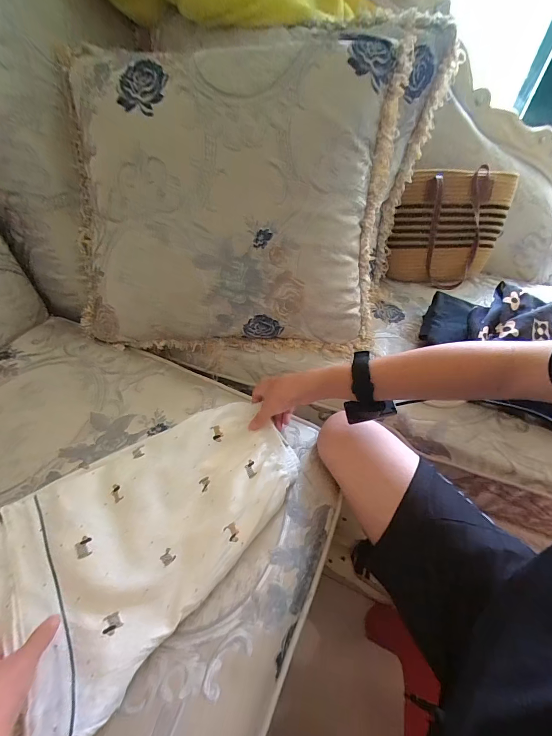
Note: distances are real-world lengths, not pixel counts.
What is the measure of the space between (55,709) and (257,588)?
0.694ft

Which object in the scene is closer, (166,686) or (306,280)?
(166,686)

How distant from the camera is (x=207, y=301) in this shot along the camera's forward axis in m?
0.614

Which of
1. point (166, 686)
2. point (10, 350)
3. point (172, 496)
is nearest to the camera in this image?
point (166, 686)

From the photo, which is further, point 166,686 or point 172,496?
point 172,496

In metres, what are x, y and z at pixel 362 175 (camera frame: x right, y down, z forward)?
(0.145, -0.321, 0.572)

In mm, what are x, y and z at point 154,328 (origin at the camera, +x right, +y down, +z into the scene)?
(-229, -74, 653)

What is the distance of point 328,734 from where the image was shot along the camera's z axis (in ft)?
2.059

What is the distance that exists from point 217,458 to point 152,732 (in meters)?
0.287

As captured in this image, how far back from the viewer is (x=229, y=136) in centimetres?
52.0

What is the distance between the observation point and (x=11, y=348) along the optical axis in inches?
25.86

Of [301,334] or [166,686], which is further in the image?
[301,334]

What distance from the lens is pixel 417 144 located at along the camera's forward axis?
2.266 feet

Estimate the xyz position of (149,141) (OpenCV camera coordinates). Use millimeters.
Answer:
(-193, -345, 533)

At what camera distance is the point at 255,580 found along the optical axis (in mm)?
422

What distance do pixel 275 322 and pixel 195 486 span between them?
320mm

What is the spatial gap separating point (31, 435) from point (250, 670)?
0.447m

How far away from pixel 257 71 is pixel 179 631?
0.727m

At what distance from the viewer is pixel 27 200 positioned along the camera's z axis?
22.78 inches

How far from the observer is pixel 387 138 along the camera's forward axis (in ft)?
1.886

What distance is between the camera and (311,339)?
0.680 metres

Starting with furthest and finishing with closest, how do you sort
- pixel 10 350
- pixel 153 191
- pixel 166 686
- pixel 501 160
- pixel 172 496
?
pixel 501 160
pixel 10 350
pixel 153 191
pixel 172 496
pixel 166 686

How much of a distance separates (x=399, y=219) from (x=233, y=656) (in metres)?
0.844
